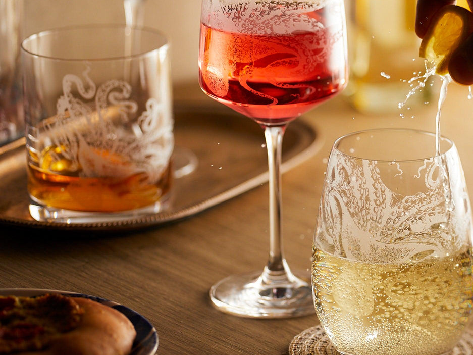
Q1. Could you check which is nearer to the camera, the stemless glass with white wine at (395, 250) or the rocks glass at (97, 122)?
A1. stemless glass with white wine

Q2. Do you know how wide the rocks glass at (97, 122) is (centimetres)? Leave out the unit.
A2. 9

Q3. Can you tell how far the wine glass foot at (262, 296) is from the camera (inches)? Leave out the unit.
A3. 31

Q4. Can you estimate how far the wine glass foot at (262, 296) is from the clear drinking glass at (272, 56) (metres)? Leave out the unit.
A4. 0.15

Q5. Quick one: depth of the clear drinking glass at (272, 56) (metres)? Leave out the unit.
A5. 0.74

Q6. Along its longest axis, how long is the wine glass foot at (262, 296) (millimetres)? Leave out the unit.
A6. 59

